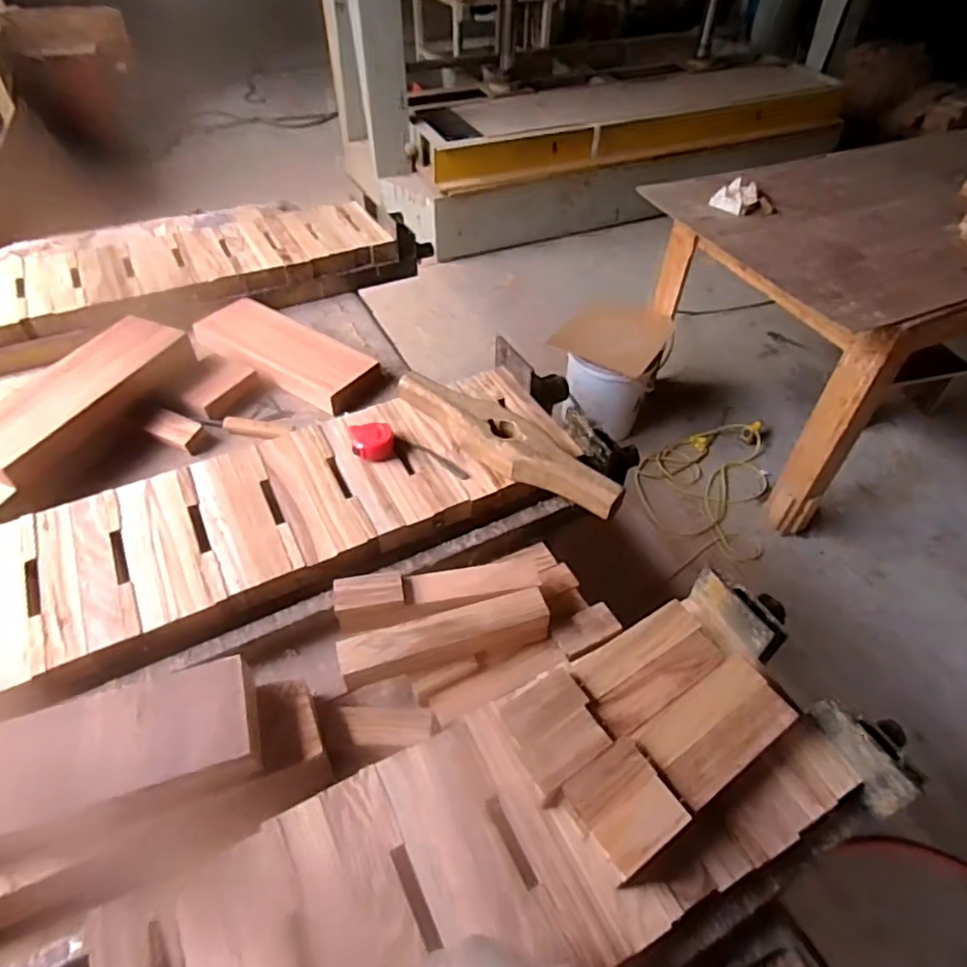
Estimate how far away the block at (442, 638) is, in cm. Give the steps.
Endpoints: (339, 667), (549, 612)
Real span ≈ 26.5 cm
Apparent span = √((549 − 339)² + (667 − 612)²) = 217 px
Focal length ≈ 610 px
Depth = focal length × real span ÷ apparent span = 610 × 26.5 ÷ 217 = 74.5 cm
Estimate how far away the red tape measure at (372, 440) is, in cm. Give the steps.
Endpoints: (350, 442), (395, 442)
Real span ≈ 6.8 cm
Apparent span = 395 − 350 = 45 px
Depth = focal length × real span ÷ apparent span = 610 × 6.8 ÷ 45 = 92.2 cm
